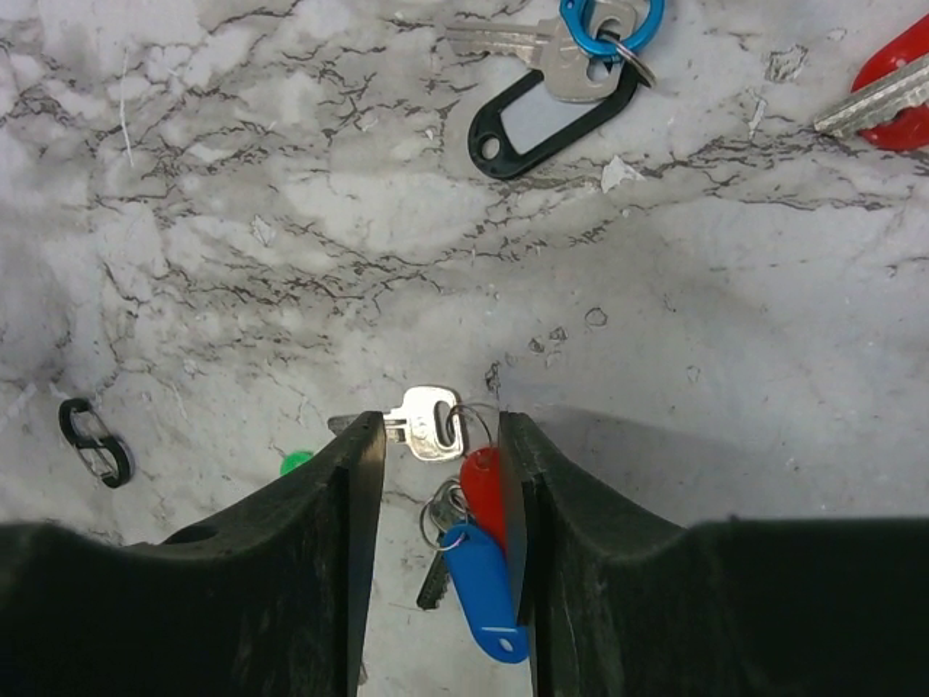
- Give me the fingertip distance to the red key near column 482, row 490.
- About 37 mm.
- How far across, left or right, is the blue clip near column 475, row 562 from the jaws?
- About 9 mm right.
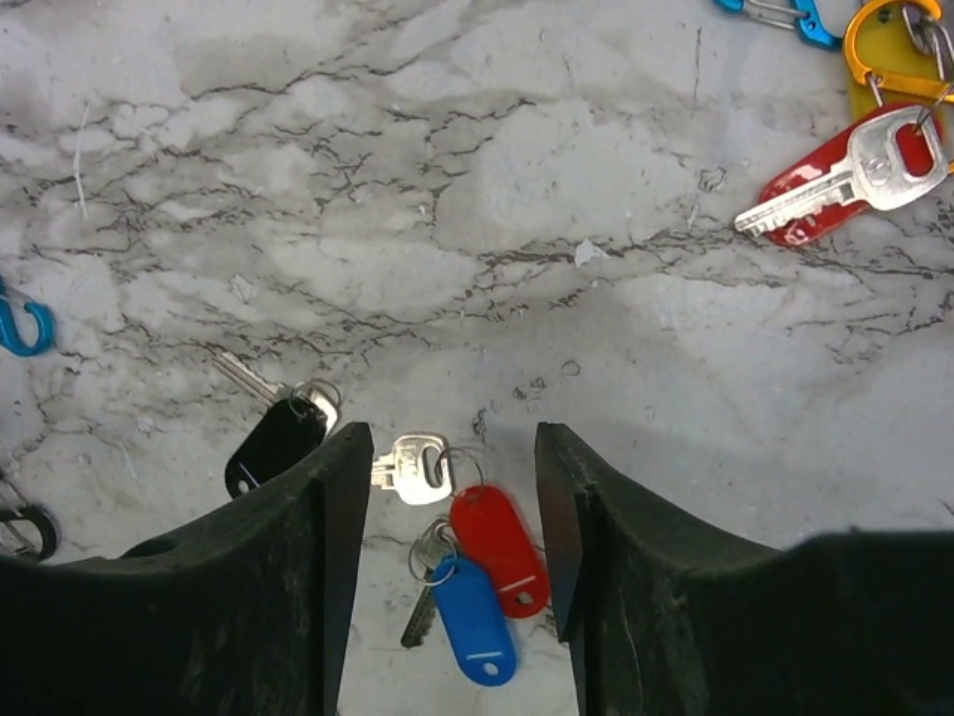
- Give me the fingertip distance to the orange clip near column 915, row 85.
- About 154 mm.
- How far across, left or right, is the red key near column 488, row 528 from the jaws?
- About 10 mm right.
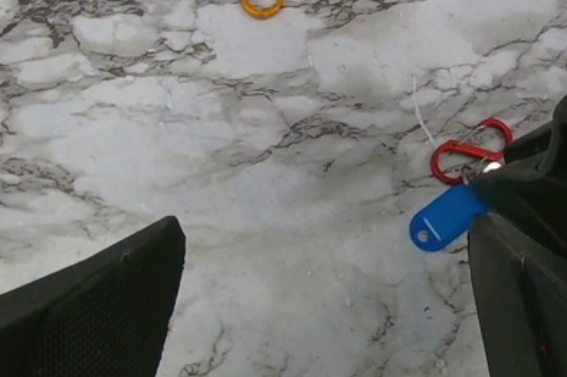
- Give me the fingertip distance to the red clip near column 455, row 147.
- About 163 mm.
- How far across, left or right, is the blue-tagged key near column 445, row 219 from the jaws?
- About 55 mm right.
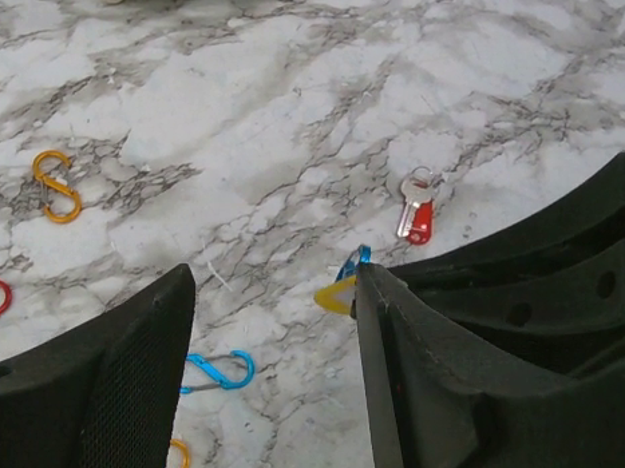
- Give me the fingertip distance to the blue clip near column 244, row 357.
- About 188 mm.
